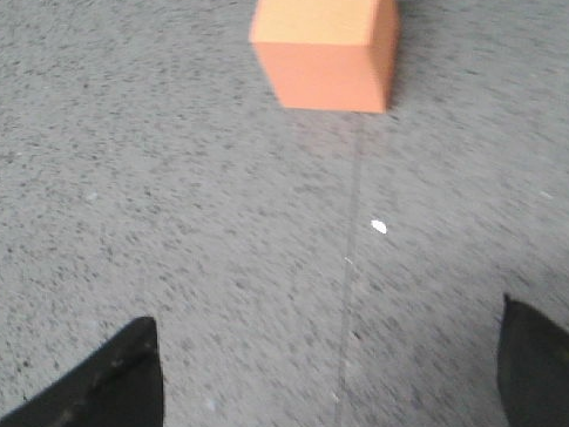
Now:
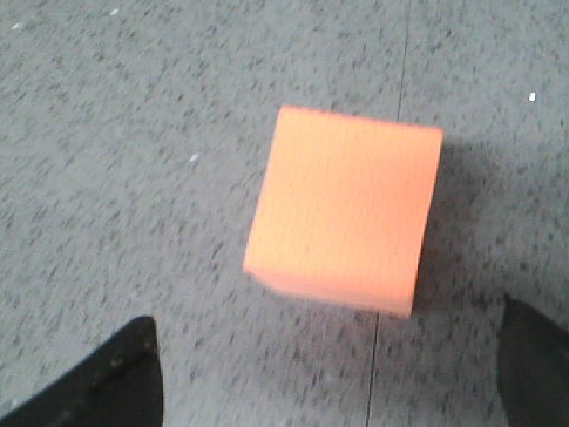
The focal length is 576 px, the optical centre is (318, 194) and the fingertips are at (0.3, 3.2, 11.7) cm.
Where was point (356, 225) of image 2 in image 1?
[330, 8]
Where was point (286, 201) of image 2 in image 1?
out of view
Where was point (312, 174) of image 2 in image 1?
out of view
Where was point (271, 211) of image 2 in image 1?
[271, 7]
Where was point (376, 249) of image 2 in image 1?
[345, 20]
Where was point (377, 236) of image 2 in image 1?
[345, 12]
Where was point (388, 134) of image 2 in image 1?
out of view
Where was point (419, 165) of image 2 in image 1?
out of view
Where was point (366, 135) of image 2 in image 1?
out of view
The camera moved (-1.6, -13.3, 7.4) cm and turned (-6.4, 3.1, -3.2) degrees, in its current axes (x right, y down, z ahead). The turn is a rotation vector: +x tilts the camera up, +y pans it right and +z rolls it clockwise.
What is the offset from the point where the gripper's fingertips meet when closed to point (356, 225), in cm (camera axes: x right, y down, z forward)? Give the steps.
Same point in image 1: (330, 8)
Lens distortion: small
Corrected for the turn = (330, 8) rotated by (6.4, -3.1, 3.2) degrees = (311, -66)
Disparity in y = -66 - 225 = -291 px
Pixels from centre = -66 - 194 = -260 px
Depth = (focal length · move down - pixels from centre · move ahead) / disparity = (576 · (-13.3) - (-260) · 7.4) / (-291) = (-7660.8 - (-1924)) / (-291) = -5736.8 / (-291) = 19.7 cm
Right of the camera = (x - centre x) · depth / focal length = (356 - 318) · 19.7 / 576 = 1.3 cm
Down from the camera = (y - centre y) · depth / focal length = (225 - 194) · 19.7 / 576 = 1.1 cm
From the fingertips = (right, down, depth) - fingertips = (1.3, 1.1, 19.7) - (0.3, 3.2, 11.7) = (1.0, -2.1, 8.0) cm
Would the fingertips close on that exact spot? no
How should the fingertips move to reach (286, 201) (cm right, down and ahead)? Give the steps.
Same point in image 1: out of view, so can't triangulate
Depth by eye ≈ 20.4 cm
Right of the camera = (x - centre x) · depth / focal length = (286 - 318) · 20.4 / 576 = -1.1 cm
Down from the camera = (y - centre y) · depth / focal length = (201 - 194) · 20.4 / 576 = 0.2 cm
From the fingertips = (right, down, depth) - fingertips = (-1.1, 0.2, 20.4) - (0.3, 3.2, 11.7) = (-1.4, -3.0, 8.7) cm
Would the fingertips close on that exact spot? no
